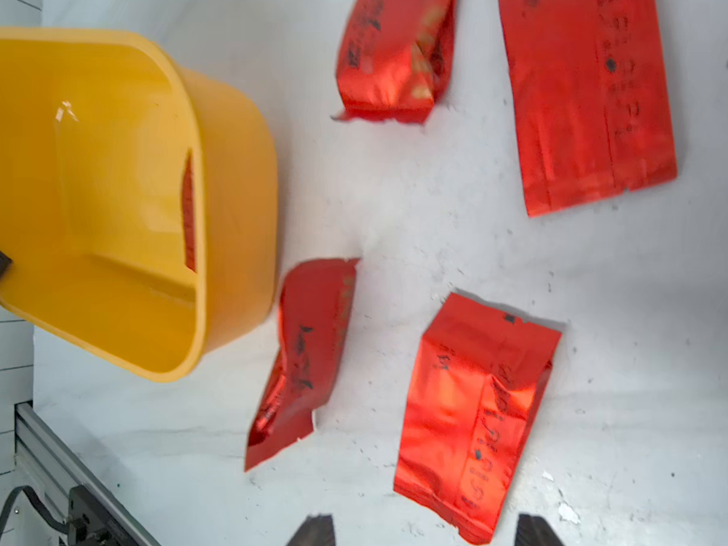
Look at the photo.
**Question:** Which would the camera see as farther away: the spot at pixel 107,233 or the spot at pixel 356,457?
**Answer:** It would be the spot at pixel 107,233.

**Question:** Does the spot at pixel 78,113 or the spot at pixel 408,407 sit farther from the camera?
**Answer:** The spot at pixel 78,113 is further away.

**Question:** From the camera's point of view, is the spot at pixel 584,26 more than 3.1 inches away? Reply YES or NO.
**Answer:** YES

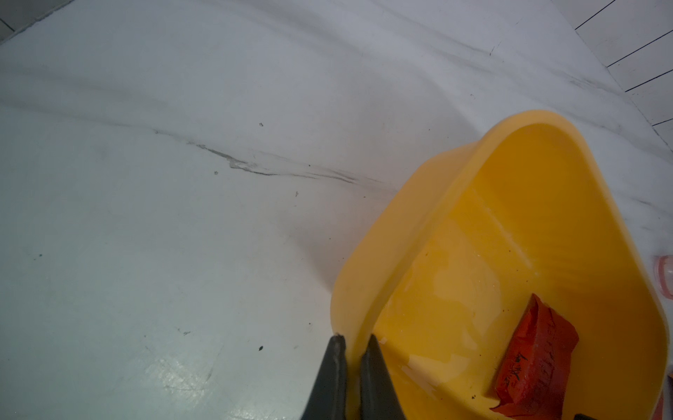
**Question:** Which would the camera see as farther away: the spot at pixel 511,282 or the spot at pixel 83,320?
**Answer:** It would be the spot at pixel 511,282.

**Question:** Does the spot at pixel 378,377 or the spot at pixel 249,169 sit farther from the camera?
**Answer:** The spot at pixel 249,169 is further away.

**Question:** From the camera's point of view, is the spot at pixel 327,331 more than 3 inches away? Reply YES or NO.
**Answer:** YES

